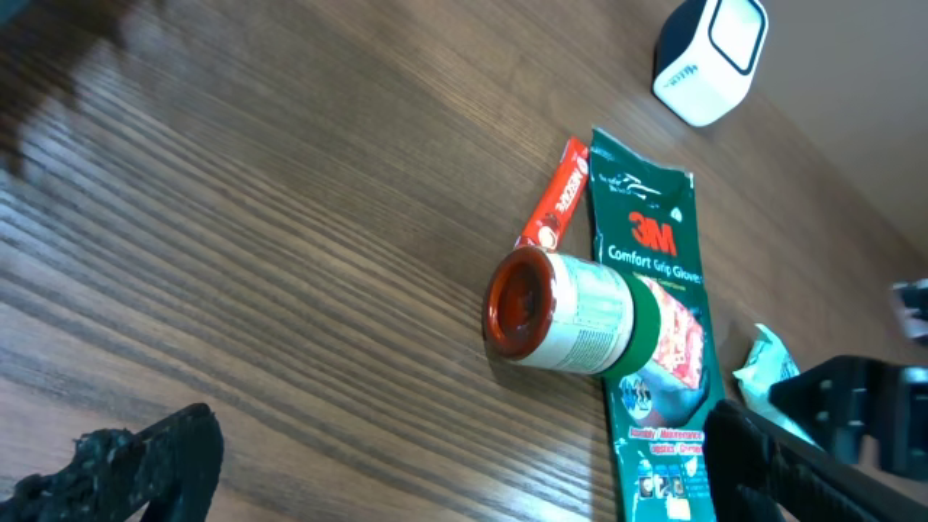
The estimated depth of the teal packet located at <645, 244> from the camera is 37.3 cm.
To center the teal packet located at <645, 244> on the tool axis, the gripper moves 14.3 cm to the right and 7.9 cm down.
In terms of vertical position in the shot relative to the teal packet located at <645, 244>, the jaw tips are further down.
